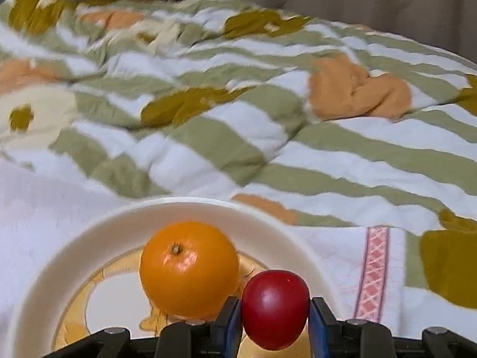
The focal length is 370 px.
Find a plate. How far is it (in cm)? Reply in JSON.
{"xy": [87, 290], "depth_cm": 22.7}
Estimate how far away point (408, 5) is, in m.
1.016
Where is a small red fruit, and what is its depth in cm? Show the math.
Position in the image: (274, 297)
Opposite edges: (275, 270), (275, 350)
Size in pixels = 350 − 270 = 80 px
True size ≈ 3.1 cm
Depth = focal length × true size ÷ size in pixels = 370 × 3.1 ÷ 80 = 14.3 cm
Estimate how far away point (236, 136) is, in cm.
58.0
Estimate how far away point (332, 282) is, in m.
0.207
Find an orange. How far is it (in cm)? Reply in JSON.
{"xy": [188, 272], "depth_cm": 19.3}
